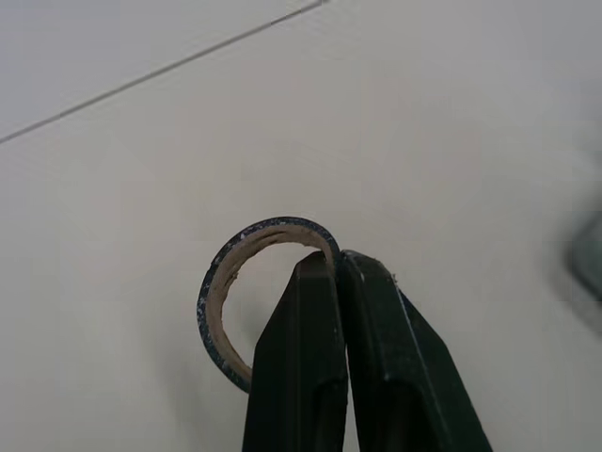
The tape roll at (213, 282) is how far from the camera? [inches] 3.4 in
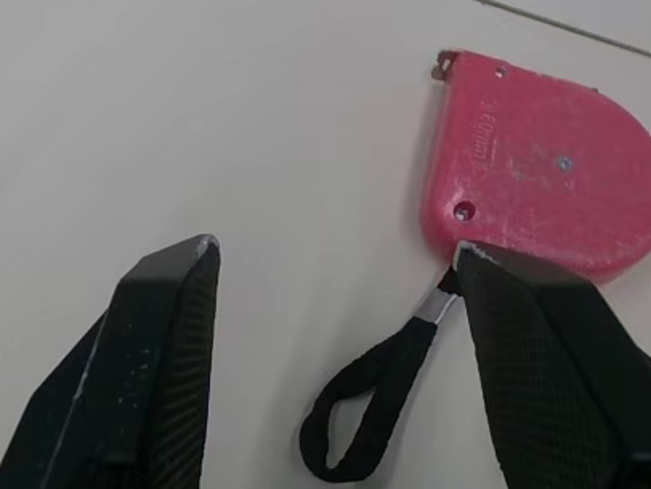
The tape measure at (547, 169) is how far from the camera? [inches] 6.5 in
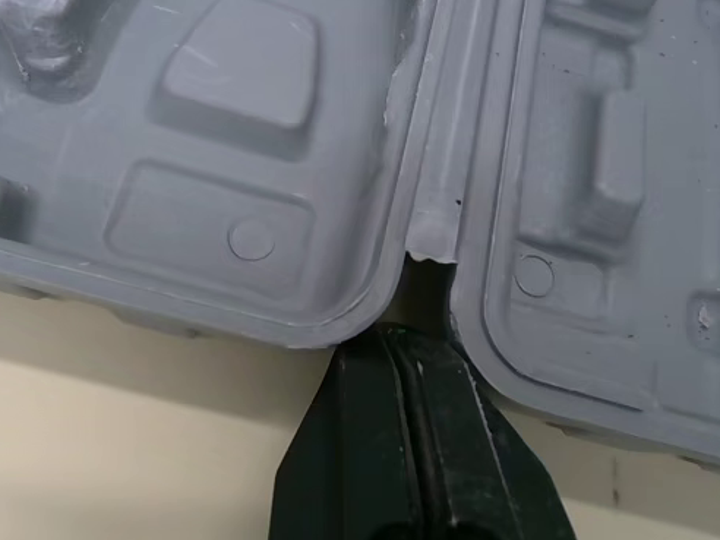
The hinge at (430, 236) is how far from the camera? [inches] 3.5 in
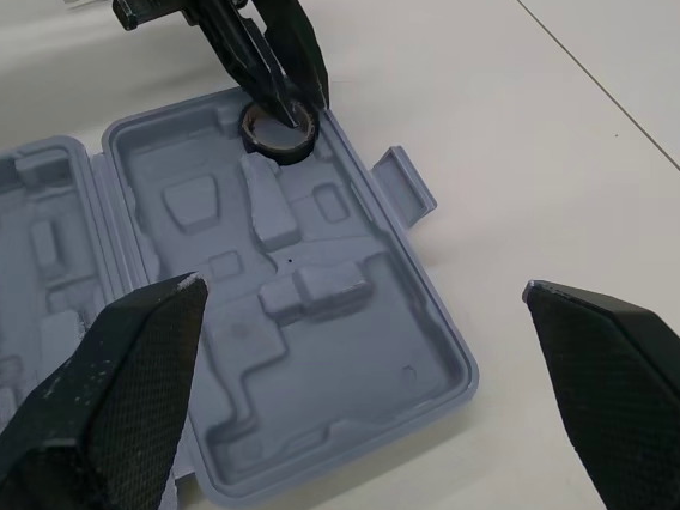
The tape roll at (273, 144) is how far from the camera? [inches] 9.9 in
